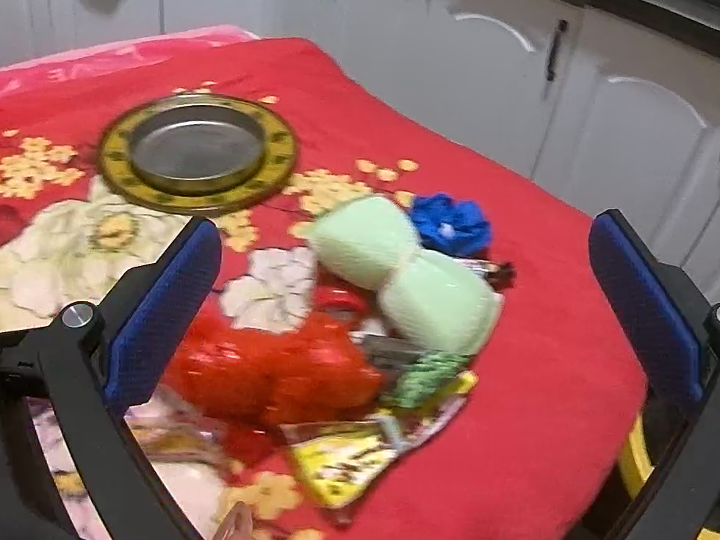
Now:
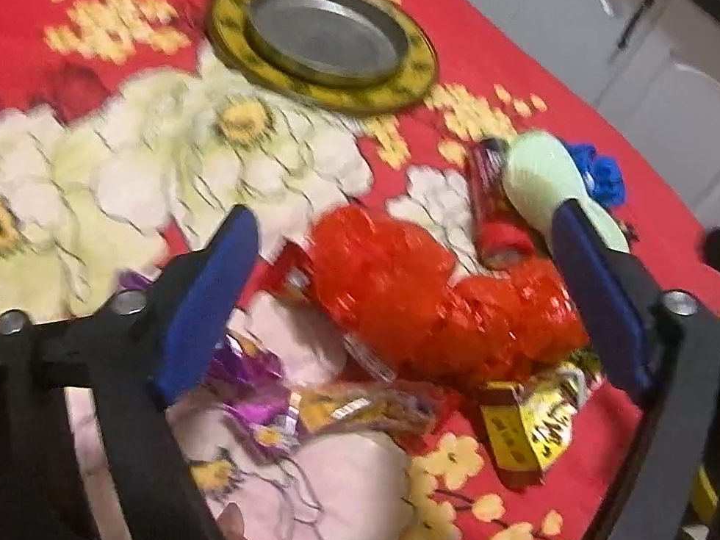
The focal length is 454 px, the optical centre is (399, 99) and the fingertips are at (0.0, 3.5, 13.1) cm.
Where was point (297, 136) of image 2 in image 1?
[156, 237]
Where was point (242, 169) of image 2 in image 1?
[111, 267]
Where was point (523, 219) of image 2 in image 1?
[346, 280]
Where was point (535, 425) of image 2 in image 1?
[325, 465]
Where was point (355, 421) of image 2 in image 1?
[168, 449]
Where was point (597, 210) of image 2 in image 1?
[438, 260]
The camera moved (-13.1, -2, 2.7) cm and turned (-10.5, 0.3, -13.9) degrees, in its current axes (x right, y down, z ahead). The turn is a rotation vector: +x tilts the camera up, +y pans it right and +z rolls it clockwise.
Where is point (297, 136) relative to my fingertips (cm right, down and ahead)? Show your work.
In image 1: (156, 237)
Lens distortion: too large to triangulate
Depth ~ 26.9 cm
Right of the camera ~ -6.2 cm
Down from the camera ~ 2.2 cm
From the fingertips = (right, down, depth) - fingertips = (-6.2, 2.2, 26.9) - (0.0, 3.5, 13.1) = (-6.2, -1.3, 13.8) cm
Between the fingers? no
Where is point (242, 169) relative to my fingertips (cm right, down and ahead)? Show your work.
In image 1: (111, 267)
Lens distortion: too large to triangulate
Depth ~ 23.5 cm
Right of the camera ~ -8.6 cm
Down from the camera ~ 3.8 cm
From the fingertips = (right, down, depth) - fingertips = (-8.6, 3.8, 23.5) - (0.0, 3.5, 13.1) = (-8.6, 0.3, 10.4) cm
Between the fingers? no
